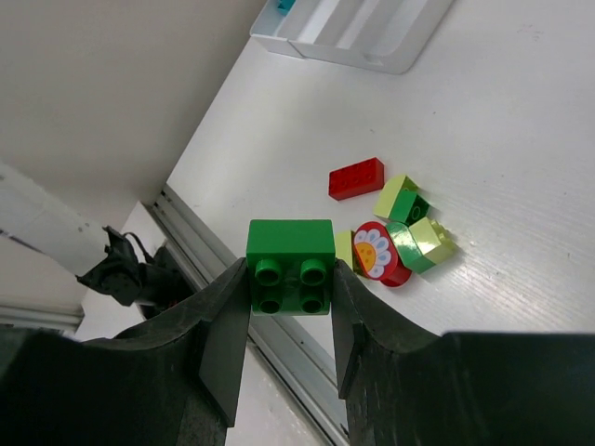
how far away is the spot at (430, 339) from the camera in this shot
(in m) I'd estimate 0.070m.
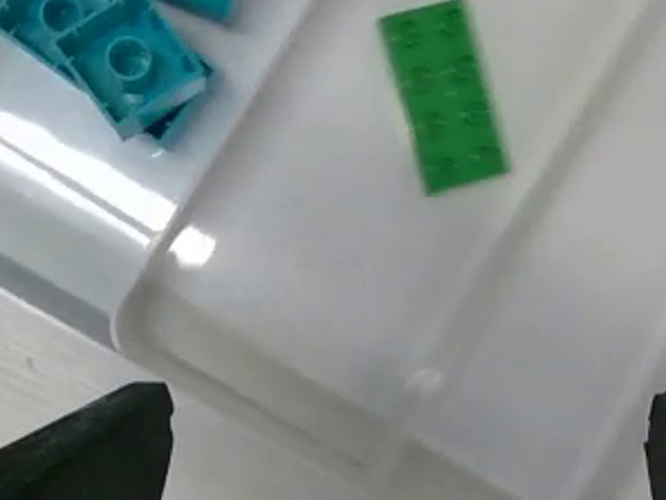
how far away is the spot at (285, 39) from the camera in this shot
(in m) I'd estimate 0.329m.
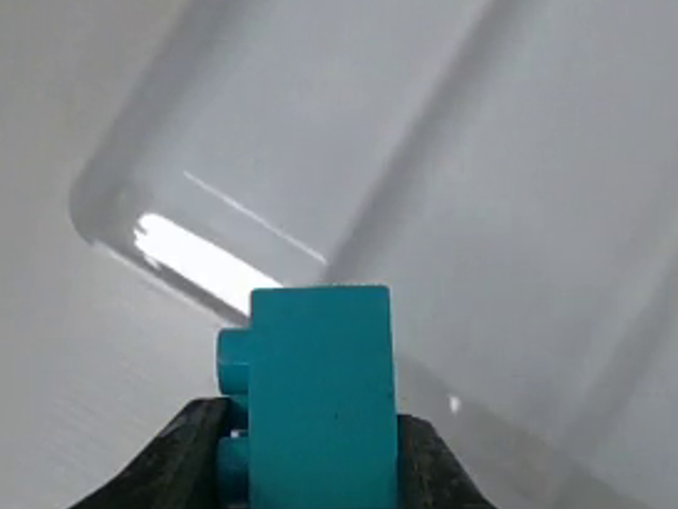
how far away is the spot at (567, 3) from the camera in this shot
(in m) I'd estimate 0.364m.
